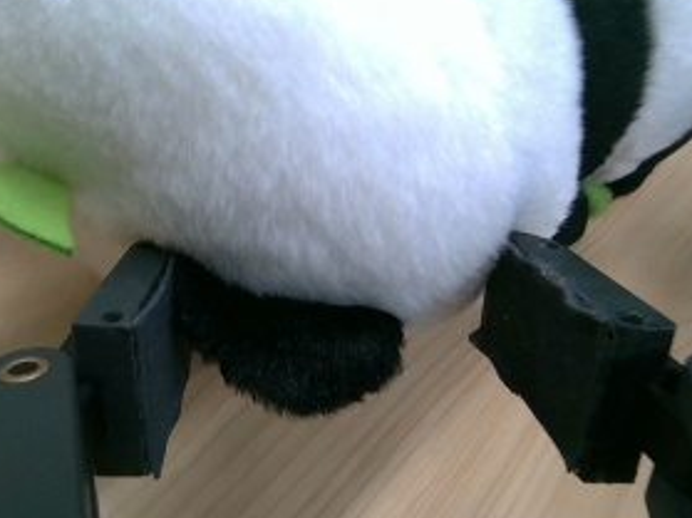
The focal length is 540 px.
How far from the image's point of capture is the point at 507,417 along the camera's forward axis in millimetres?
184

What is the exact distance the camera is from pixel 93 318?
2.67 inches

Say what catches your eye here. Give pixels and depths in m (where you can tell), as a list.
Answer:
- green felt leaf (16, 197)
- black plush limb (296, 360): 0.087 m

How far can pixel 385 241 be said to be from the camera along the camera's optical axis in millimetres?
102

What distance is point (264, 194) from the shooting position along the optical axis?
0.10 m

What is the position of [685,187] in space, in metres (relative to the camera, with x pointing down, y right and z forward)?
(-0.041, 0.193, 0.330)

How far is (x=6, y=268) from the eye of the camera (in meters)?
0.14

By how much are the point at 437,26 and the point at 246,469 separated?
11.4cm

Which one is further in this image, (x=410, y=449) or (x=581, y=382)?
(x=410, y=449)

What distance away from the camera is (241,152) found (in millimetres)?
94

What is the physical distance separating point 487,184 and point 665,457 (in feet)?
0.17

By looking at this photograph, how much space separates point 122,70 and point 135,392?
55mm

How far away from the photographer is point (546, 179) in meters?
0.10

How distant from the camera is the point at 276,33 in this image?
8.9 cm

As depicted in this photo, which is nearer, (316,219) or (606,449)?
(606,449)

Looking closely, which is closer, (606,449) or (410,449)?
(606,449)

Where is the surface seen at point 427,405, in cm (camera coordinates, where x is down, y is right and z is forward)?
(4.6, 2.5, 17.4)

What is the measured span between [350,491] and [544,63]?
115 millimetres
